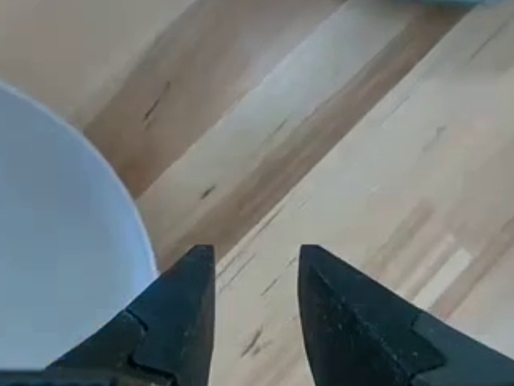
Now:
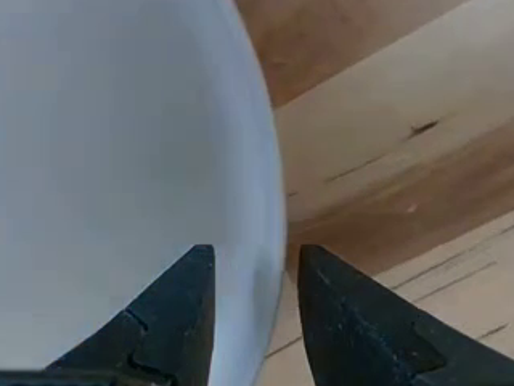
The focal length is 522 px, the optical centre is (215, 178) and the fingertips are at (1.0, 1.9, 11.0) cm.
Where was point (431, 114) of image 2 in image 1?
[210, 183]
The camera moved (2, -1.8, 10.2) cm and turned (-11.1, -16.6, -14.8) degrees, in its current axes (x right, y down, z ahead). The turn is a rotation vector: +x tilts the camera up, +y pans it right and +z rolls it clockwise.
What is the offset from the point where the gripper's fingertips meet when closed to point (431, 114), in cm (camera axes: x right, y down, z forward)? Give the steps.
Match in image 1: (210, 183)
Lens distortion: small
With the camera's turn undone = (210, 183) rotated by (11.1, 16.6, 14.8) degrees = (378, 98)
Parallax in x = 378 - 431 = -53 px
Pixels from centre = 378 - 215 = 163 px
Depth = (focal length * move right - pixels from centre * move ahead) / parallax = (522 * 2 - 163 * 10.2) / (-53) = (1044 - 1662.6) / (-53) = -618.6 / (-53) = 11.7 cm
Right of the camera = (x - centre x) * depth / focal length = (431 - 215) * 11.7 / 522 = 4.8 cm
Down from the camera = (y - centre y) * depth / focal length = (114 - 178) * 11.7 / 522 = -1.4 cm
Offset = (right, down, depth) - fingertips = (4.8, -1.4, 11.7) - (1.0, 1.9, 11.0) = (3.8, -3.3, 0.7) cm
Between the fingers? no
